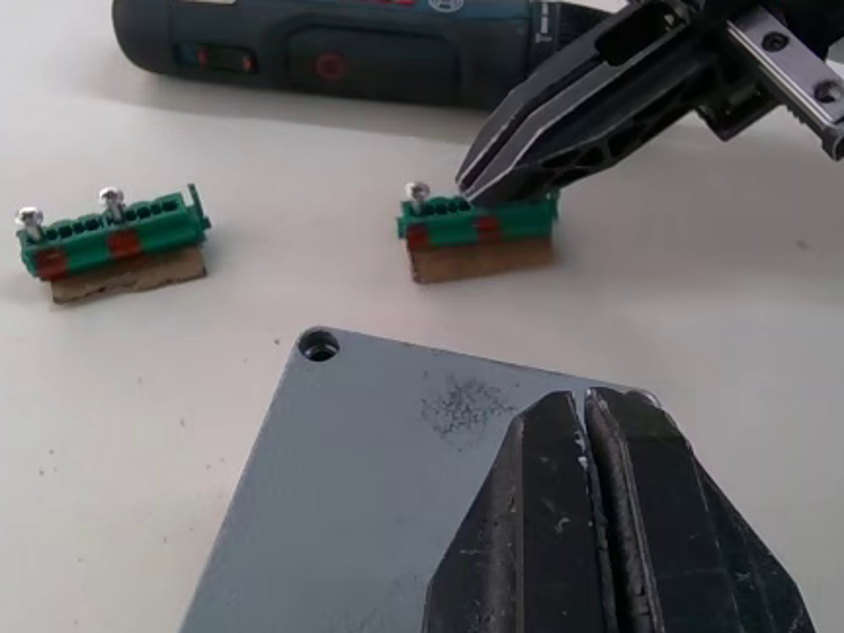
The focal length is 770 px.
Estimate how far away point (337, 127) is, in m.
0.266
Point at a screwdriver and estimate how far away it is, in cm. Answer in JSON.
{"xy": [258, 32], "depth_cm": 24.3}
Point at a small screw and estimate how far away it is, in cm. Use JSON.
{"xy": [28, 217], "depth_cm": 19.9}
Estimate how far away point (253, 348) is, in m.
0.211
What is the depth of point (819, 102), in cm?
17.4
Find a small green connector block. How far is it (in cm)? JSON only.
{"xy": [167, 223], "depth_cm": 21.6}
